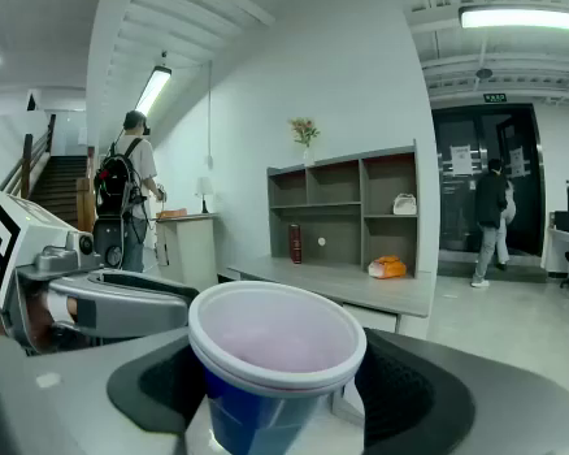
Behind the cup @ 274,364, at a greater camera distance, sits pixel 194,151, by 2.1 meters.
